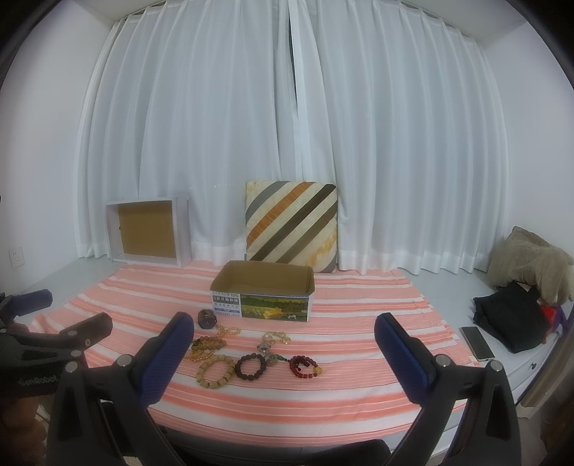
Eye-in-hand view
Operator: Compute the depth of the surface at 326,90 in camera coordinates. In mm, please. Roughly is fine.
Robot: Around 746 mm.
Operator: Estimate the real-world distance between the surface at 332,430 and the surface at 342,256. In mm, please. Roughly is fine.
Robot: Best guess: 728 mm.
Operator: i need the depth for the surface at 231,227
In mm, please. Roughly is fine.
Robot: About 926 mm from the camera.
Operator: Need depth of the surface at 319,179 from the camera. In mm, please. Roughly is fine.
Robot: Around 918 mm.
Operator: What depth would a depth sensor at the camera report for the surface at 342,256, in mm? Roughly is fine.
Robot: Somewhere near 919 mm.
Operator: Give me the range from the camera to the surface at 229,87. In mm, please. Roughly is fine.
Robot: 742 mm, roughly.
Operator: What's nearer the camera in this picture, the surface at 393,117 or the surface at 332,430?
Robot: the surface at 332,430
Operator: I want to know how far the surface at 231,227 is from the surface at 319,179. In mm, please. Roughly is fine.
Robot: ~431 mm
